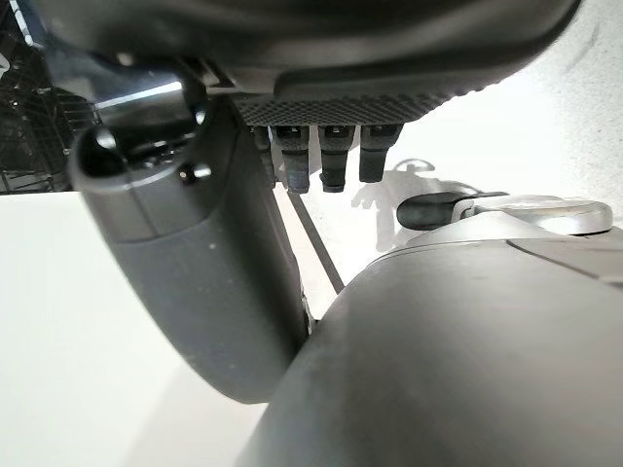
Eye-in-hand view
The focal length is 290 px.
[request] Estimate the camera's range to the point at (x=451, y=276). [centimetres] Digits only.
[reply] 10.2
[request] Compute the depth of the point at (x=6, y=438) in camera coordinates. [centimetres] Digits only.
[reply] 18.3
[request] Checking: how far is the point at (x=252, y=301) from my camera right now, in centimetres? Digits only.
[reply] 6.4
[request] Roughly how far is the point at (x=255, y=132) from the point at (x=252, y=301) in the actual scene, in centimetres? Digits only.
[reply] 7.3
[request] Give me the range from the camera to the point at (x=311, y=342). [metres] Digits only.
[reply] 0.086
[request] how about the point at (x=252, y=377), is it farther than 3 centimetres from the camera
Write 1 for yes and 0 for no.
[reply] 1
